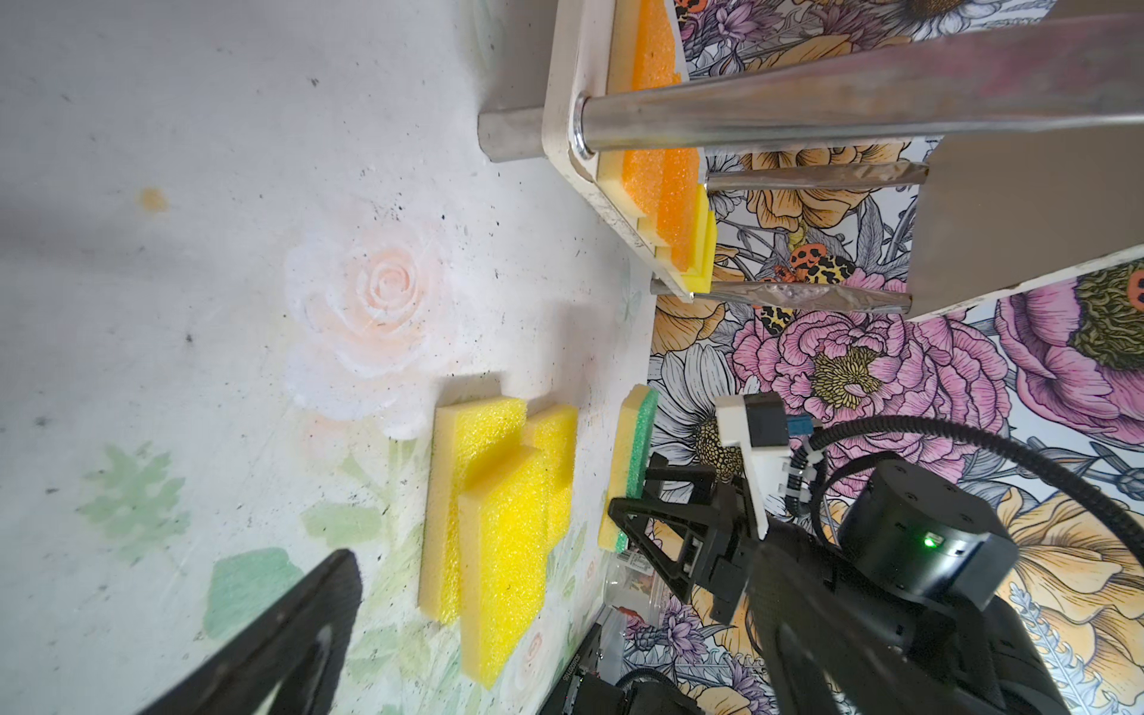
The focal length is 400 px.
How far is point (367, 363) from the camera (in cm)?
18.7
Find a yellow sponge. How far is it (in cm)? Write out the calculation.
Location: (506, 497)
Edges: (503, 460), (503, 665)
Size in pixels = 665 − 460 = 205 px
True size ≈ 11.8 cm
Depth = focal length × true size / size in pixels = 400 × 11.8 / 205 = 23.0 cm
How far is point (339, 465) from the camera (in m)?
0.18
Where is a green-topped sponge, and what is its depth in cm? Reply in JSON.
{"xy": [637, 410], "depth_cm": 33.5}
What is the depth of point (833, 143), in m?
0.17
